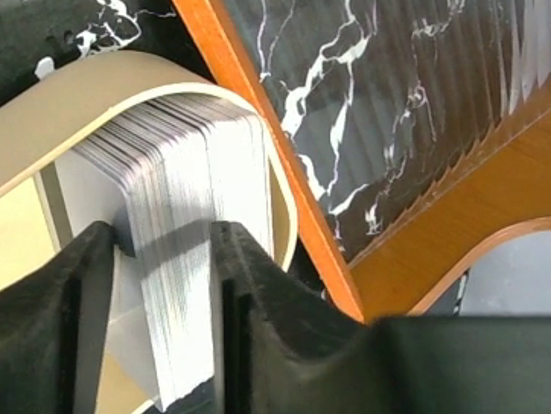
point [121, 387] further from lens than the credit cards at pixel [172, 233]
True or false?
True
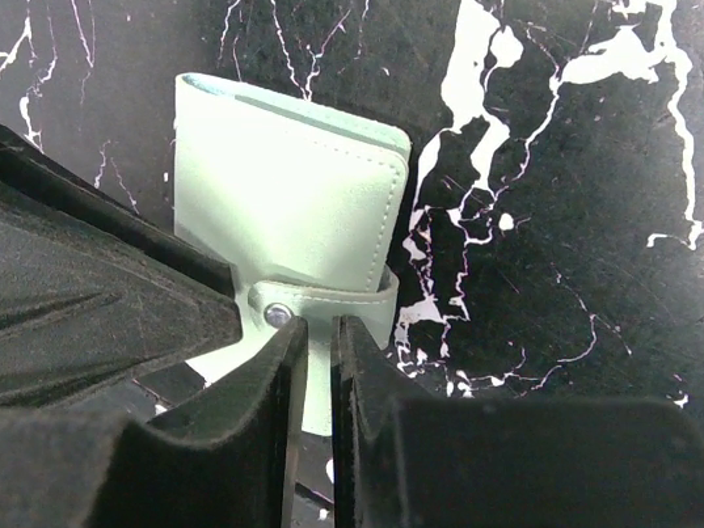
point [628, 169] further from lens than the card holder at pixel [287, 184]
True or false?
False
